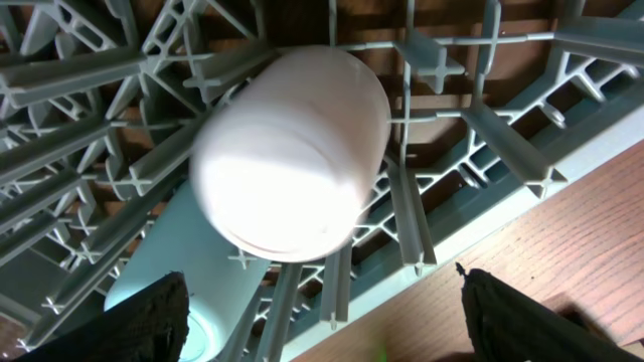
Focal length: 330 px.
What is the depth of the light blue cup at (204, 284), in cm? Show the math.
Physical size: about 6.3 cm
Endpoints: (142, 242), (243, 311)
Size in the image = sqrt((243 - 142)^2 + (311 - 242)^2) = 122 px
Depth = focal length * physical size / size in the image = 330 * 6.3 / 122 = 17.0 cm
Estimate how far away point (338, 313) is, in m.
0.162
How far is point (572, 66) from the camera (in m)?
0.160
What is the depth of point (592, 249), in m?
0.231
